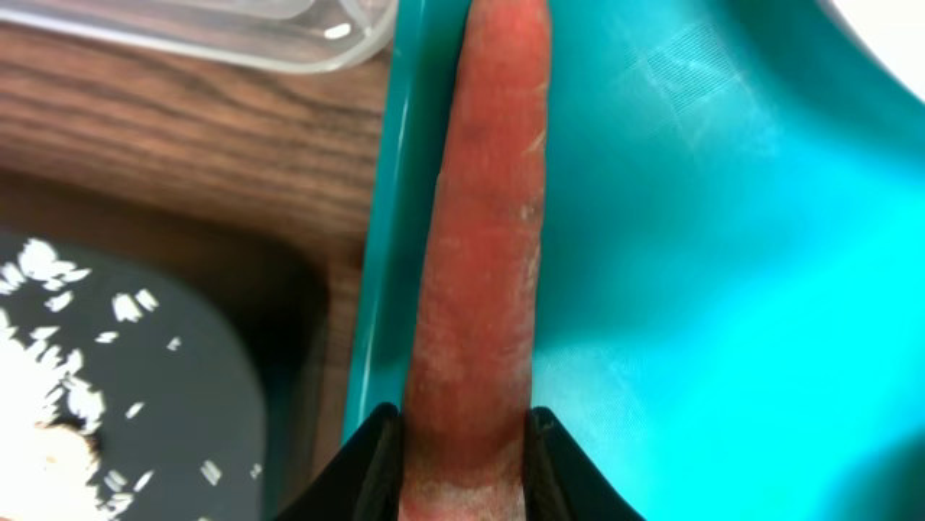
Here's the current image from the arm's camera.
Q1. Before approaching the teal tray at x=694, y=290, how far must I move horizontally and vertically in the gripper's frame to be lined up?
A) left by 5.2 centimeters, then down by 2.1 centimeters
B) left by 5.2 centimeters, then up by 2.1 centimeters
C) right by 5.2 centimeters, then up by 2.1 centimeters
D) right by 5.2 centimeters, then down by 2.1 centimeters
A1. C

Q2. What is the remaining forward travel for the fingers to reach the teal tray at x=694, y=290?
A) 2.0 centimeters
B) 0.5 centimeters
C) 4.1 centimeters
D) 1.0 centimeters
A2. A

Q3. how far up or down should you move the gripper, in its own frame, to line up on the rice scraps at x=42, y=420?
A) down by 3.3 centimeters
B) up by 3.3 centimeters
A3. A

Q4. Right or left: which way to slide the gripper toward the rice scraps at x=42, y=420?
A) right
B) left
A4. B

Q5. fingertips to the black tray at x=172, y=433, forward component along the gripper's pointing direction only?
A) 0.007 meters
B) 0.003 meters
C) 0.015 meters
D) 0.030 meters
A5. D

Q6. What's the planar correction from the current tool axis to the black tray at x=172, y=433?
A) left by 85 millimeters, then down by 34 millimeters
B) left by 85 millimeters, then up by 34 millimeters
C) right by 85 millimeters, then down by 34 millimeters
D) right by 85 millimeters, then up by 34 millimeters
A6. A

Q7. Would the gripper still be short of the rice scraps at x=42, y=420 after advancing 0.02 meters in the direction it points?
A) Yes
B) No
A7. A

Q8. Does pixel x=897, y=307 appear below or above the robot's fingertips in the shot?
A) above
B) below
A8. A

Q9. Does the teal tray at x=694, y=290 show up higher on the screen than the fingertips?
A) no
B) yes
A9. B

